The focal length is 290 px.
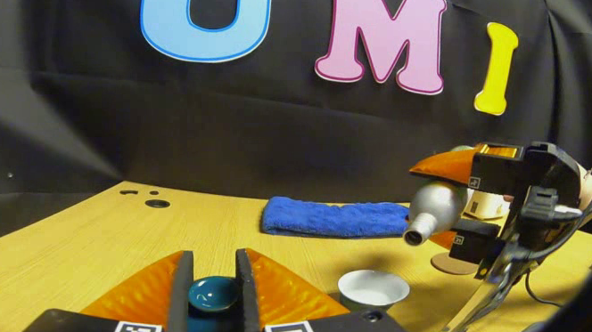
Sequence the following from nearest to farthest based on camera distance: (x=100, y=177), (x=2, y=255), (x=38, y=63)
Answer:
(x=2, y=255), (x=38, y=63), (x=100, y=177)

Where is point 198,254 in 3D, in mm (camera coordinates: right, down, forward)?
(-134, 152, 388)

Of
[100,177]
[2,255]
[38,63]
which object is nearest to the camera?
[2,255]

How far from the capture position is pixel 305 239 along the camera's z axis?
1.692 ft

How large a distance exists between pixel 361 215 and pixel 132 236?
45.2cm

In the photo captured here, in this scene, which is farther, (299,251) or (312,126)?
(312,126)

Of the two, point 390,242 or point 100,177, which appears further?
point 100,177

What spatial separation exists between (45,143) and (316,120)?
0.647 meters

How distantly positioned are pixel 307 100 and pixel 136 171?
1.494 ft

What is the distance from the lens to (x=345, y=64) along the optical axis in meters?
0.605

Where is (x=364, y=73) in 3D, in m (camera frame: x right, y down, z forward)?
(0.169, -0.232, 0.622)

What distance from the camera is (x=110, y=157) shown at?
0.592 m

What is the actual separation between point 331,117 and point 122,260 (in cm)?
52.9

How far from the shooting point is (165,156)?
619 millimetres

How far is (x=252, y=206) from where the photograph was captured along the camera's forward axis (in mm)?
664

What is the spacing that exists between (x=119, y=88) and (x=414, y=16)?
75.4 cm

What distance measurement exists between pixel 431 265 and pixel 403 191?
14.73 inches

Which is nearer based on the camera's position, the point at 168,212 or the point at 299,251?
the point at 299,251

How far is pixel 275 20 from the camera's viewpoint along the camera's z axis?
1.784 ft

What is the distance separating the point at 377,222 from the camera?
1.853 feet

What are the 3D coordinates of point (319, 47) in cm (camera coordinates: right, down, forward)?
(6.5, -29.1, 58.4)

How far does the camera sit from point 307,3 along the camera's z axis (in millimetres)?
544

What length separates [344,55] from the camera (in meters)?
0.597
